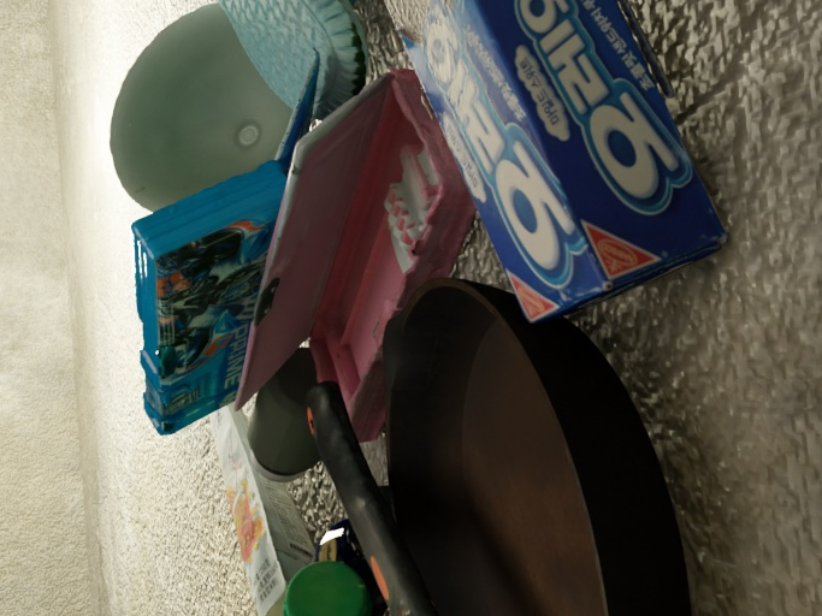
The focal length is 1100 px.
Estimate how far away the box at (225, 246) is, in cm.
68.9
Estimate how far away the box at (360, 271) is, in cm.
61.9
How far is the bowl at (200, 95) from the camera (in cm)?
79.3
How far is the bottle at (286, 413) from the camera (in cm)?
76.6
